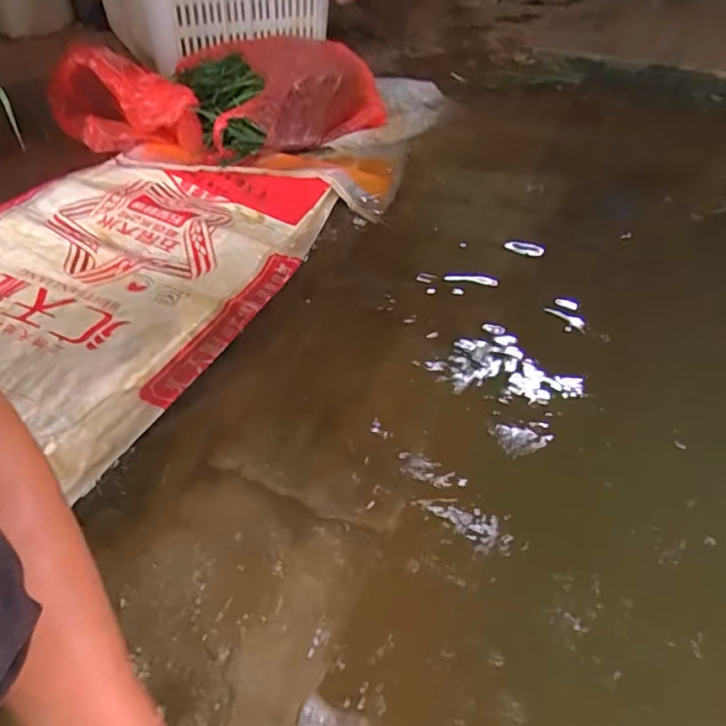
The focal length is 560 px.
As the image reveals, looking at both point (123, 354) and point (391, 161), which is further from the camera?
point (391, 161)

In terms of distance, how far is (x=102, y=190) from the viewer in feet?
2.943

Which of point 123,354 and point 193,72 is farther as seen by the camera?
point 193,72

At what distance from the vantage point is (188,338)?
70.7 centimetres

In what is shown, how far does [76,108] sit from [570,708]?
1.132 meters

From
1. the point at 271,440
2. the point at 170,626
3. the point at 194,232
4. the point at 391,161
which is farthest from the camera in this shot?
the point at 391,161

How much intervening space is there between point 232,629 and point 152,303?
44.4 cm

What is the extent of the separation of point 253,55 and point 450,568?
1106 mm

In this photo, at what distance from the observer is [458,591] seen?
1.624 ft

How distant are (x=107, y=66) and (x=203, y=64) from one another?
0.238 metres

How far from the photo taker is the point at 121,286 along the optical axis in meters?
0.768

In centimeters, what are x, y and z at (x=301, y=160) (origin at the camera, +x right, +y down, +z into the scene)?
(-11.5, -37.6, 103.2)

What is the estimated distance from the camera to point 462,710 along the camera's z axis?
1.416 feet

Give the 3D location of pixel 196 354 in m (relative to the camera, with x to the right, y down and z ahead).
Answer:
(-0.209, -0.010, 0.697)

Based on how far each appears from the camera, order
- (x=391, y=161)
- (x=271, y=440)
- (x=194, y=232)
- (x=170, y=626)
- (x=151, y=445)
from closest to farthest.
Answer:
(x=170, y=626) < (x=151, y=445) < (x=271, y=440) < (x=194, y=232) < (x=391, y=161)

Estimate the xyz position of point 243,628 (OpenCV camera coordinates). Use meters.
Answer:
(-0.102, 0.226, 0.473)

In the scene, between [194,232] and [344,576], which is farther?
[194,232]

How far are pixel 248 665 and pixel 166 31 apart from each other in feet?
4.028

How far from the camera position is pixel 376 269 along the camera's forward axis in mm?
880

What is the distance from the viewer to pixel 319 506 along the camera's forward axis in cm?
57.4

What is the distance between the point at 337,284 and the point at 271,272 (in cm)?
10.5

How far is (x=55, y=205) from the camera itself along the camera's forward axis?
34.26 inches

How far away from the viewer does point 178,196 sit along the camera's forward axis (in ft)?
3.054
